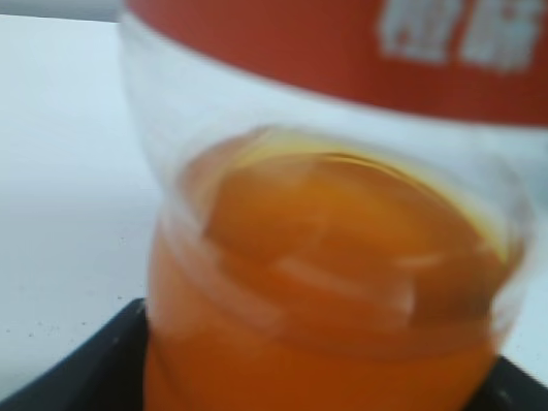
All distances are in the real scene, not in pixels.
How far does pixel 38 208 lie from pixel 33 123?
0.067m

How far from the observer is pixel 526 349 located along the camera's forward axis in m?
0.178

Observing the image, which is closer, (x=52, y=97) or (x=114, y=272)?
(x=114, y=272)

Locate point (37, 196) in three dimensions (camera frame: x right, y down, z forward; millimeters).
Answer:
(-100, -4, 217)

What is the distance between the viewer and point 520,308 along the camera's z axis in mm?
190

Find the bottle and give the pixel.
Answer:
[326, 284]

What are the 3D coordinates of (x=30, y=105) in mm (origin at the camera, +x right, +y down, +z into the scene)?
(-128, -53, 270)

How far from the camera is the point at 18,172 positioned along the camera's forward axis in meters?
0.228

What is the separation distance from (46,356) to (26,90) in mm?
176

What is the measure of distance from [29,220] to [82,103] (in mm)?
92

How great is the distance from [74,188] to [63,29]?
0.518ft

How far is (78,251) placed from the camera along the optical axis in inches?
7.67

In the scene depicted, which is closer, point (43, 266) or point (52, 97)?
point (43, 266)

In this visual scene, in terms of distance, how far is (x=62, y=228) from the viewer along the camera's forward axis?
0.204m

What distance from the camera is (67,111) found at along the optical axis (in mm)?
269

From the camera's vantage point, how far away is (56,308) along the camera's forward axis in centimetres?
17.4

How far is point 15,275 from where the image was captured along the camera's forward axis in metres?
0.184
